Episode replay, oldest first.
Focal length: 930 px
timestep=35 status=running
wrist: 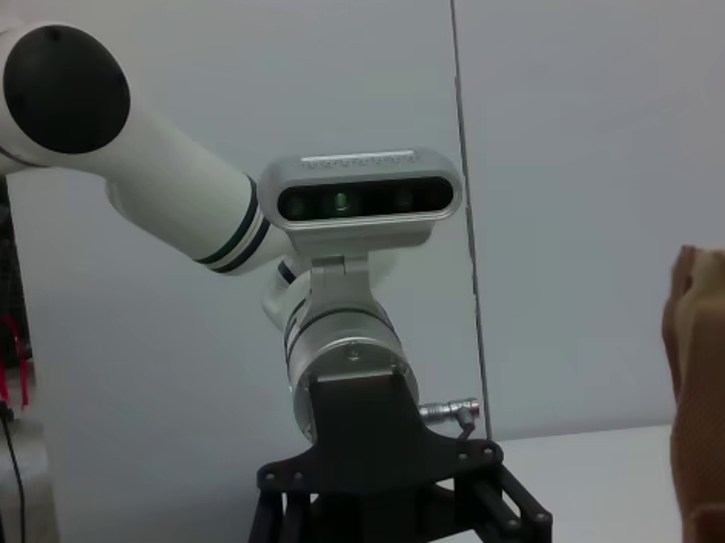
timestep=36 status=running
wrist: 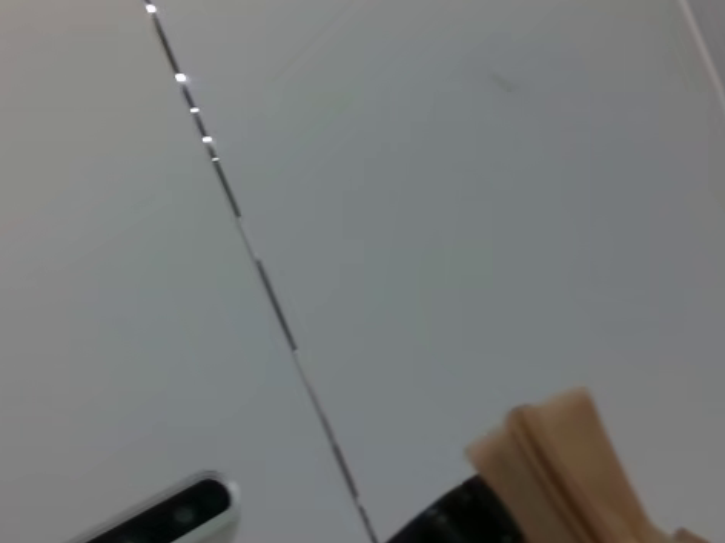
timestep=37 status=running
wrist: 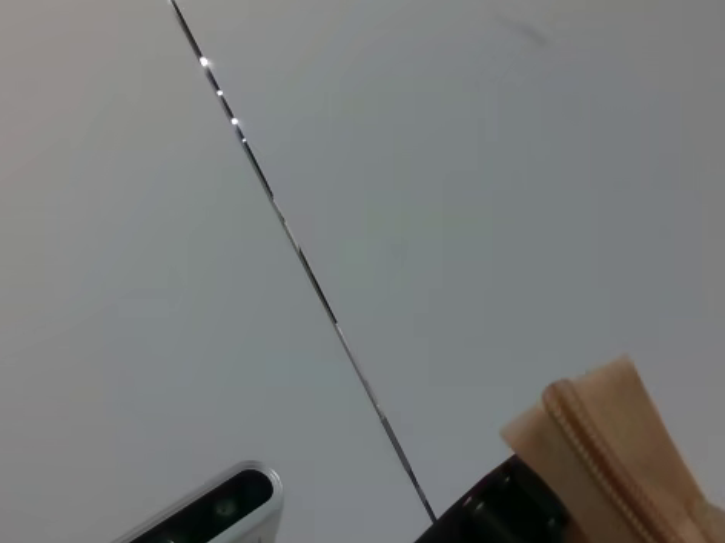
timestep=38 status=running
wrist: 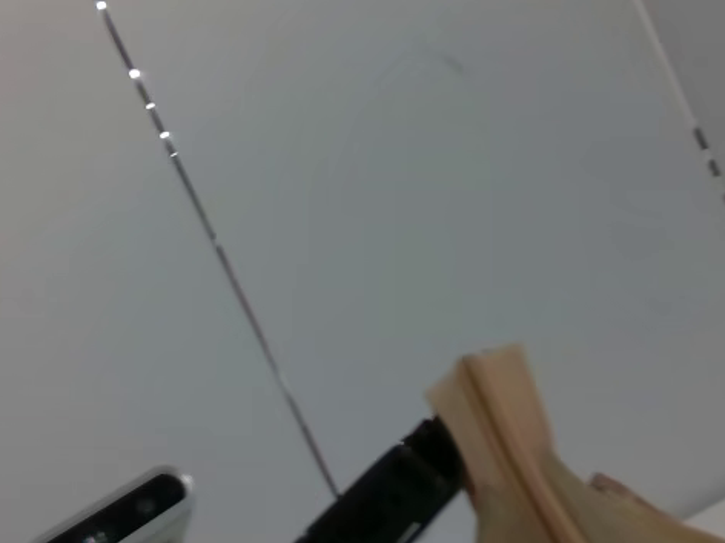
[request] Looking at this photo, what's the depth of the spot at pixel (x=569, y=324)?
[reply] 788 millimetres
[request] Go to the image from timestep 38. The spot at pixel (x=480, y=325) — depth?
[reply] 777 millimetres
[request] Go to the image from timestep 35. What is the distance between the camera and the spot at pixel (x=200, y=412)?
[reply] 847 millimetres
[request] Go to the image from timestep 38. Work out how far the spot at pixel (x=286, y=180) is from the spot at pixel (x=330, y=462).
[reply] 233 millimetres
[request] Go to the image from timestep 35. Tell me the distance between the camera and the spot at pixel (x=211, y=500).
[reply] 860 millimetres
